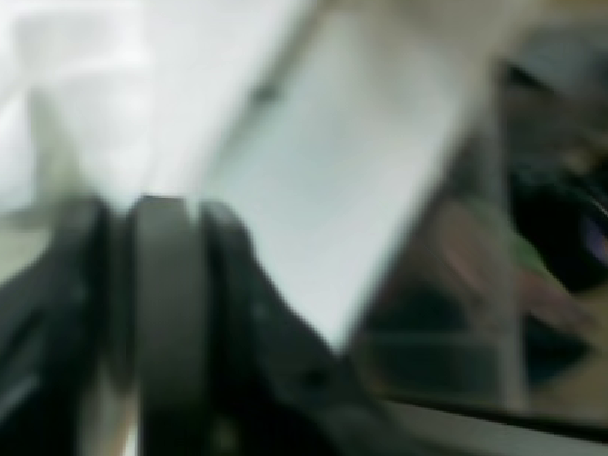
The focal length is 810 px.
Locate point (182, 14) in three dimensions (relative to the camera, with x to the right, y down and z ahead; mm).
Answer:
(-30, -51, 196)

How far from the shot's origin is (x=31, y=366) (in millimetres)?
84

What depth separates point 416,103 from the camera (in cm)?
26.3

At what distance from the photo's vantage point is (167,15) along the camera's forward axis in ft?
0.64

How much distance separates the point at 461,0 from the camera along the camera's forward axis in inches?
10.84

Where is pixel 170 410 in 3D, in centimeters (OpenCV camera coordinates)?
(-1.5, 2.1, 8.9)

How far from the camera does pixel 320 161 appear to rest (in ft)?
0.79

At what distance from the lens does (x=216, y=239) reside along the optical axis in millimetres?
103

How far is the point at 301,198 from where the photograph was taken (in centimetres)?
23.6

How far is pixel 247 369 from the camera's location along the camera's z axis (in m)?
0.09

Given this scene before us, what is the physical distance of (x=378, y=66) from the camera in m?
0.25
